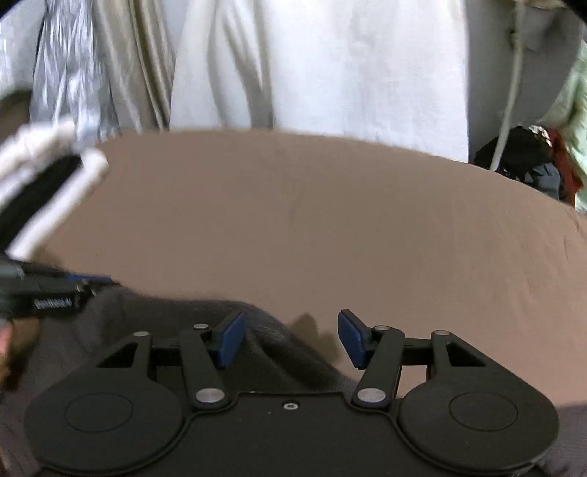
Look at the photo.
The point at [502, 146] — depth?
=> 54.8 cm, roughly.
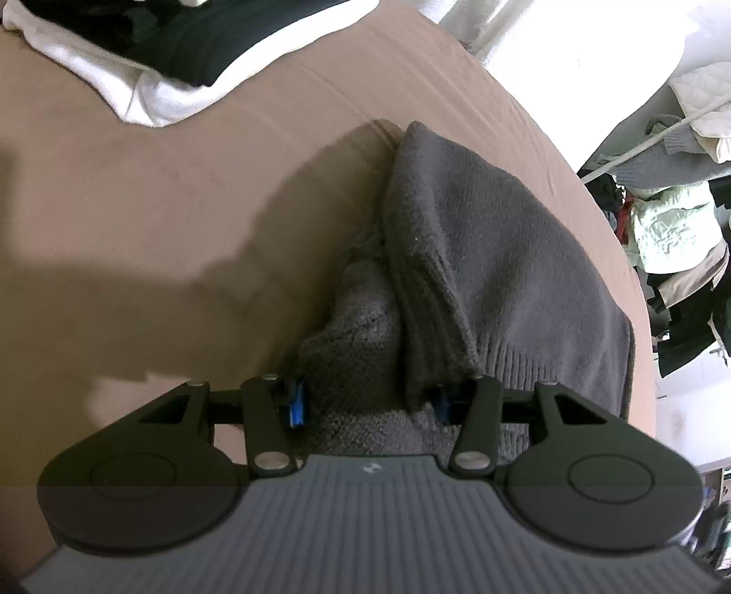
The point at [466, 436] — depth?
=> 7.3 cm, roughly.
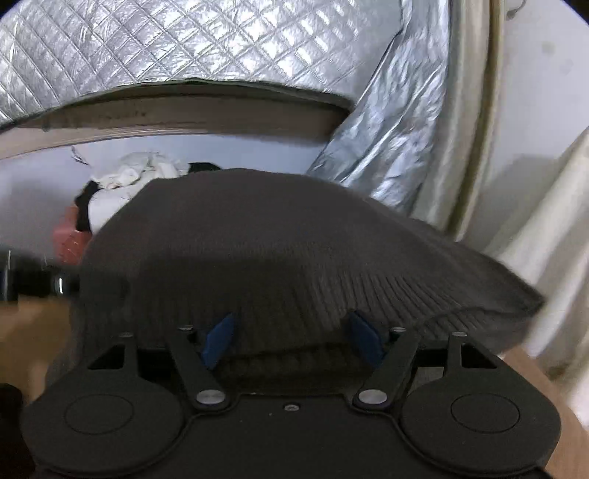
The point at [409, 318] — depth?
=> 12.9 cm, roughly.
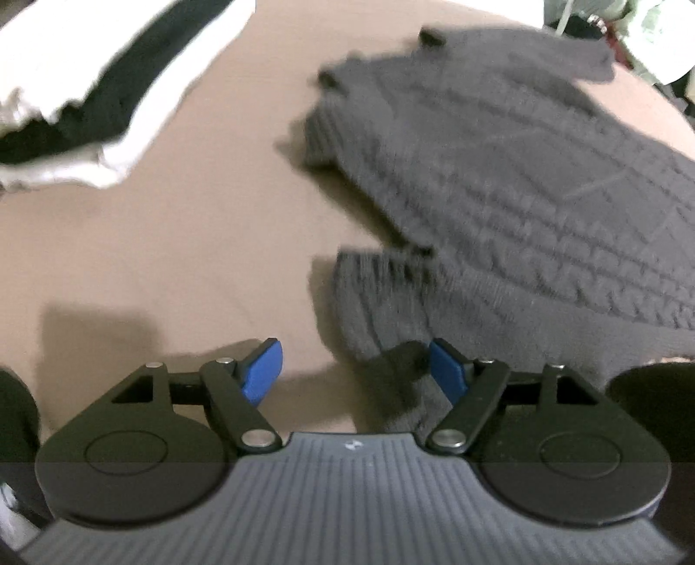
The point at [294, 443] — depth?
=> 6.5 cm, roughly.
